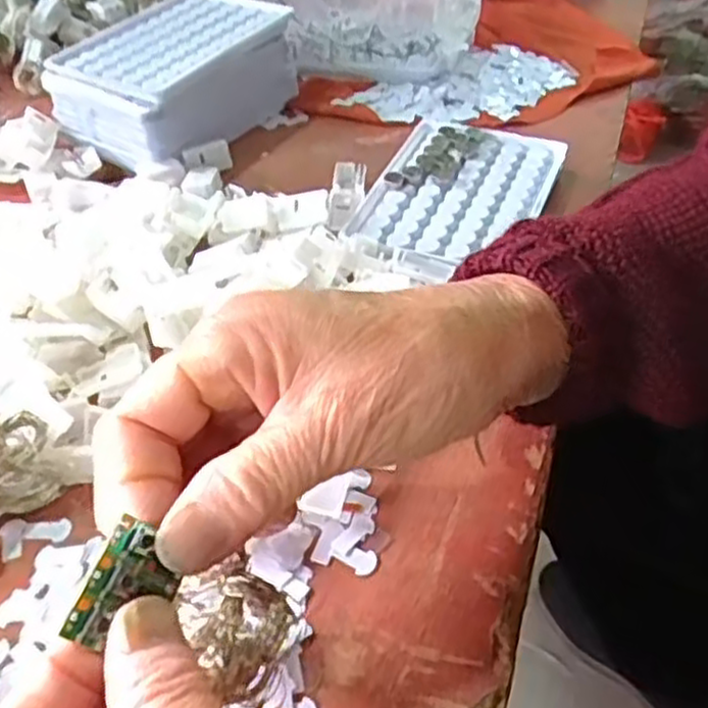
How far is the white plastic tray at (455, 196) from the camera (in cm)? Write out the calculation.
Opposite edges: (391, 159), (539, 216)
Real size ≈ 8.9 cm
Apparent size = √((539 - 391)² + (216 - 159)²) = 159 px
Focal length ≈ 770 px
Depth = focal length × real size / apparent size = 770 × 8.9 / 159 = 43.1 cm
